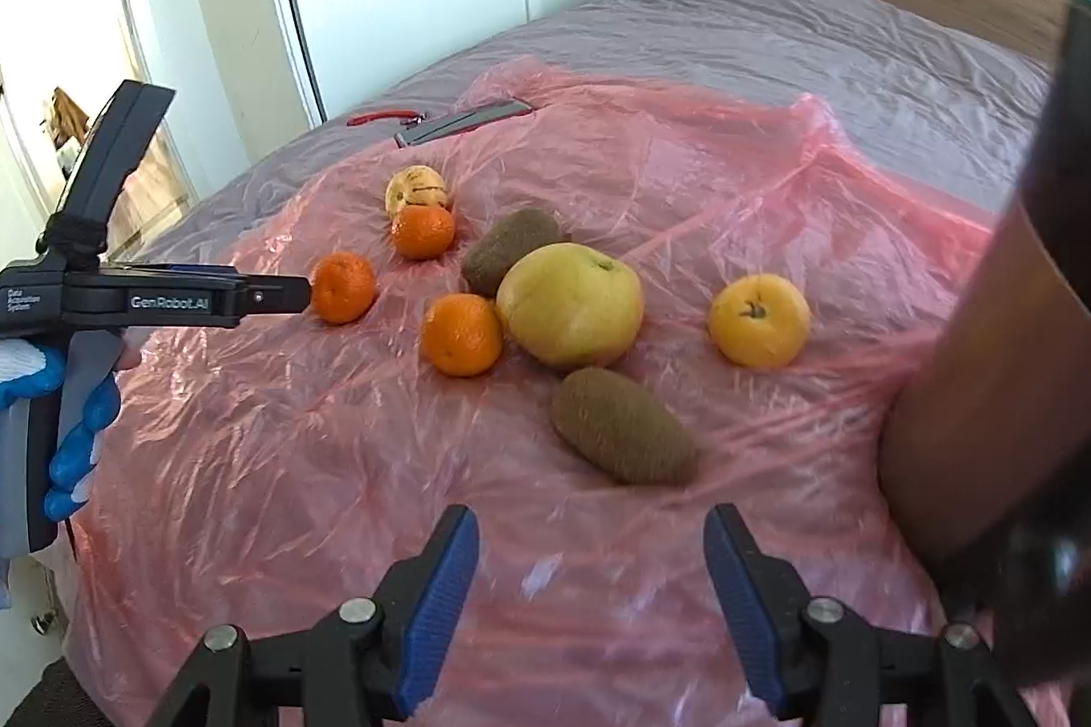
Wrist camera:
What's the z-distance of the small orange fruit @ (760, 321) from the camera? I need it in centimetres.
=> Roughly 23.6 cm from the viewpoint.
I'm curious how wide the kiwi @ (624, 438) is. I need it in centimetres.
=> 4.0 cm wide.
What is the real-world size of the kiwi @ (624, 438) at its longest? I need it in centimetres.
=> Best guess, 7.5 cm.
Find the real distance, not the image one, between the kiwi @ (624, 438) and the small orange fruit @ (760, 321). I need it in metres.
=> 0.092 m
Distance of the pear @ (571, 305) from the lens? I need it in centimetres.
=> It's 23.5 cm away.
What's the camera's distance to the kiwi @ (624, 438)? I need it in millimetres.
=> It's roughly 211 mm from the lens.
